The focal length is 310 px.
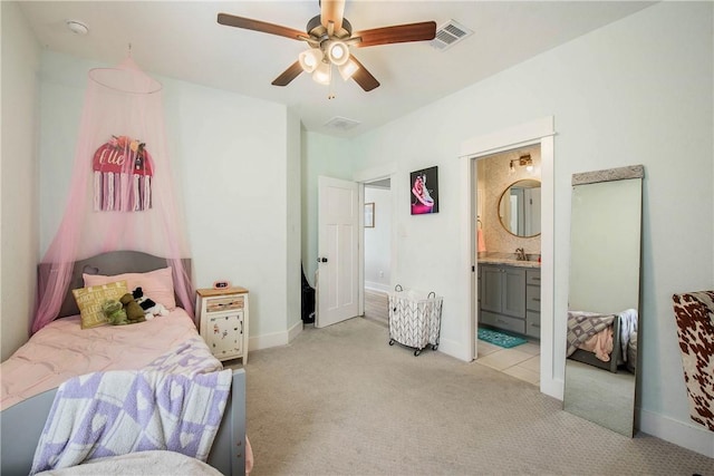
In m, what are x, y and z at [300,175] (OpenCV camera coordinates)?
(-0.77, -0.86, 4.27)

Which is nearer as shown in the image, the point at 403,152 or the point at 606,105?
the point at 606,105

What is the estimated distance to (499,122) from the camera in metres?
2.84

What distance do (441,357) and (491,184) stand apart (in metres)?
2.78

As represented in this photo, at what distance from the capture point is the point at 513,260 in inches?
163

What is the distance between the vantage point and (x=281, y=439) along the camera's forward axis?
6.28 feet

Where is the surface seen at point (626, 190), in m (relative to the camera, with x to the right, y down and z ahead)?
(1.83, -0.33, 2.11)

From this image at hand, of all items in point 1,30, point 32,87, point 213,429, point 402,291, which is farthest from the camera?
point 402,291

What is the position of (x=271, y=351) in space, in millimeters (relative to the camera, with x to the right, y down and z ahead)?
(-917, 1223, 3340)

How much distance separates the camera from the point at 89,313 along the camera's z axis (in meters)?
2.25

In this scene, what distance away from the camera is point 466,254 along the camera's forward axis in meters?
3.11

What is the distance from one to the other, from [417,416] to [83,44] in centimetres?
379

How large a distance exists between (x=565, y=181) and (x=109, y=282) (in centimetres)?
370

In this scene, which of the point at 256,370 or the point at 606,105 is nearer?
the point at 606,105

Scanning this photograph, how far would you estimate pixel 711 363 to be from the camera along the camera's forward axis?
1.56m

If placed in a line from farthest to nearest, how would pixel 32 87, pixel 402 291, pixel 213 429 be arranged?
pixel 402 291 > pixel 32 87 > pixel 213 429

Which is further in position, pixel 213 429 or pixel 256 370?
pixel 256 370

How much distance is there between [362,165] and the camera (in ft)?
15.1

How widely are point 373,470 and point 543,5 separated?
2985mm

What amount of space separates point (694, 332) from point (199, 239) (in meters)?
3.74

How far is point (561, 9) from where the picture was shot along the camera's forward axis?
6.67ft

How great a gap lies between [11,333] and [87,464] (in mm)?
1666

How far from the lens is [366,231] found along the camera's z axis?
7160mm
